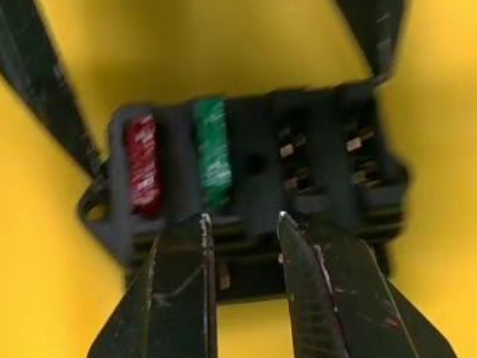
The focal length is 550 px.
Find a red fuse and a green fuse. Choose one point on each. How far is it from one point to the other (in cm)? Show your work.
Red fuse: pixel (140, 127), depth ~ 13.1 cm
Green fuse: pixel (208, 112), depth ~ 13.2 cm
Offset across the image ~ 1.7 cm
Depth offset = 13.2 - 13.1 = 0.1 cm
Straight-line distance = sqrt(offset across the image**2 + depth offset**2) = sqrt(1.7**2 + 0.1**2) = 1.7 cm
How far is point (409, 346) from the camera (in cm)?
6.4
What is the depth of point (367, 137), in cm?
13.3
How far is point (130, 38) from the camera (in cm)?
16.7
